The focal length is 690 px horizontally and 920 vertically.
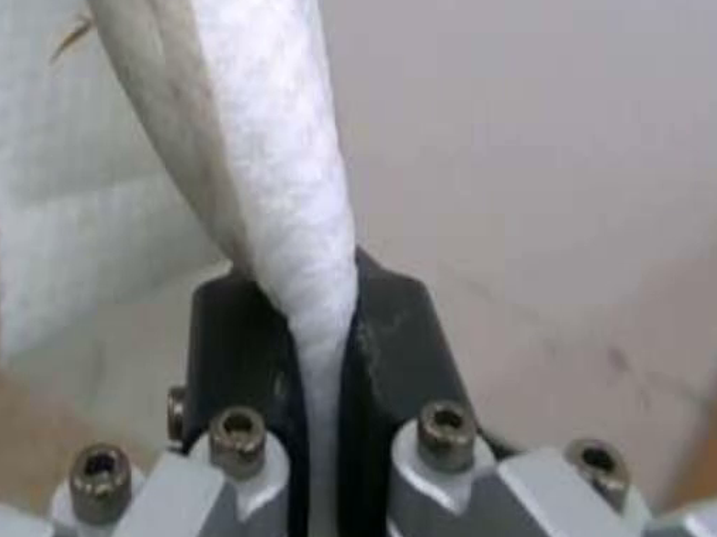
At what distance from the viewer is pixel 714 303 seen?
3.261 feet

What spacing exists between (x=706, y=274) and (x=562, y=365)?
20.0 centimetres

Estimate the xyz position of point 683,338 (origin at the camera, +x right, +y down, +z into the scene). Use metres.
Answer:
(0.426, 0.070, 1.015)

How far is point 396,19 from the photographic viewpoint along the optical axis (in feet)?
3.244

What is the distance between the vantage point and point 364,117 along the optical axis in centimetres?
103.8

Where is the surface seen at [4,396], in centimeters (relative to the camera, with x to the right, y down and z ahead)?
(-45.5, 12.5, 83.0)

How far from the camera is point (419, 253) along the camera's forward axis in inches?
42.17

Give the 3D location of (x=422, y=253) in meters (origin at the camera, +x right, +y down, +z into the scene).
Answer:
(0.090, -0.017, 1.071)

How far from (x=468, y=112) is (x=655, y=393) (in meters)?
0.392

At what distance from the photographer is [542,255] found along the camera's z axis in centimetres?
103.1

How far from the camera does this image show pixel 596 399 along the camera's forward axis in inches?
42.01

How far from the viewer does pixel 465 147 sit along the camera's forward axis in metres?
1.015

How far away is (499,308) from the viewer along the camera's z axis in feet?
3.496

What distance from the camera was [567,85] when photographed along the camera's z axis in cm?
96.1
